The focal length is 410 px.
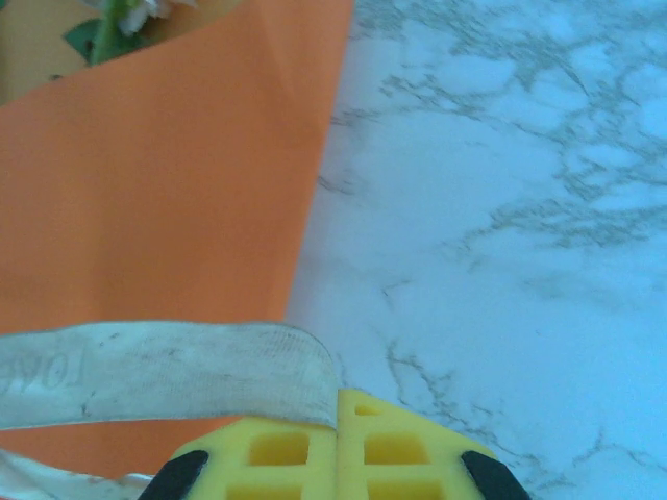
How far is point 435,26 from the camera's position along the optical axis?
21.7cm

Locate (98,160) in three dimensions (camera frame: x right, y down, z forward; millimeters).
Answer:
(-112, -44, 195)

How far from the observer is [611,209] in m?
0.187

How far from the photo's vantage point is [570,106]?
0.199 meters

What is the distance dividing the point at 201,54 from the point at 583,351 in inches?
8.65

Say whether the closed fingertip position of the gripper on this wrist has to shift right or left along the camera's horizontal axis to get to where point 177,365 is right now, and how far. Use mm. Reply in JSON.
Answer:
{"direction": "left", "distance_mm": 32}

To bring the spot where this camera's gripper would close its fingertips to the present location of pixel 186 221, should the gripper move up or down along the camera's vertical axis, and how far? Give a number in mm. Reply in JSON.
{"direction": "up", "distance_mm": 51}

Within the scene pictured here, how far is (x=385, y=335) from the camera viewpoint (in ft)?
0.621

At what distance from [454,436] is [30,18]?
0.332m

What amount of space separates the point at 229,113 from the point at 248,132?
1.3 cm

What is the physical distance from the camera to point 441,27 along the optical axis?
8.52 inches

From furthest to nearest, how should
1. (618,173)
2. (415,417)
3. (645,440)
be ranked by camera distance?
(618,173) → (645,440) → (415,417)

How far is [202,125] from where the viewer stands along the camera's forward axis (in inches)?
7.50

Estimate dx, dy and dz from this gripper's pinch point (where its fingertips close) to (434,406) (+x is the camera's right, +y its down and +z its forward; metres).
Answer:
(0.044, 0.032, 0.087)

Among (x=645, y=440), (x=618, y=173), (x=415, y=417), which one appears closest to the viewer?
(x=415, y=417)

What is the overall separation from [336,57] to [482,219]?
0.103 m

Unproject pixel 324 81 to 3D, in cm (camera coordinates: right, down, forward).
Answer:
(-0.4, -8.0, 19.0)

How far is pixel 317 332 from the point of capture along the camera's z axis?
19.4cm

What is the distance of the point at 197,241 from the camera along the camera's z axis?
0.185 metres

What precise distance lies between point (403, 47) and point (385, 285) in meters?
0.128

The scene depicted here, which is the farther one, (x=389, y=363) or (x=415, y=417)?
(x=389, y=363)

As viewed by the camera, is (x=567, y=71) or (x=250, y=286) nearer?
(x=250, y=286)

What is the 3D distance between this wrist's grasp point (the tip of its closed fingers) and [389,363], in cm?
9.8

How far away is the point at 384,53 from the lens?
218mm

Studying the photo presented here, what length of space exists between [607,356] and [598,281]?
0.107ft

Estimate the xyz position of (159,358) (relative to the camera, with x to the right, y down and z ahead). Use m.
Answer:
(-0.035, 0.021, 0.083)

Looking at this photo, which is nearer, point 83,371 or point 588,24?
point 83,371
